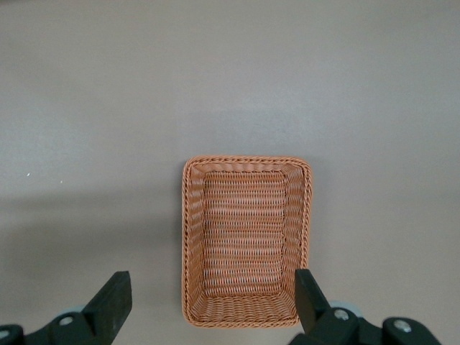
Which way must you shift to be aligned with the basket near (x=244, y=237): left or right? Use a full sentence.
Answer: The basket near (x=244, y=237) is positioned to the gripper's right.
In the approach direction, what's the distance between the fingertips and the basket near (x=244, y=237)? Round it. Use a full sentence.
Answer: The approach depth from the fingertips to the basket near (x=244, y=237) is about 16 in.
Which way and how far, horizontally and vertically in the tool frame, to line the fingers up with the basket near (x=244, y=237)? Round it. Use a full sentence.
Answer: The sideways and vertical offset from the gripper's axis to the basket near (x=244, y=237) is 2 in right and 5 in down.
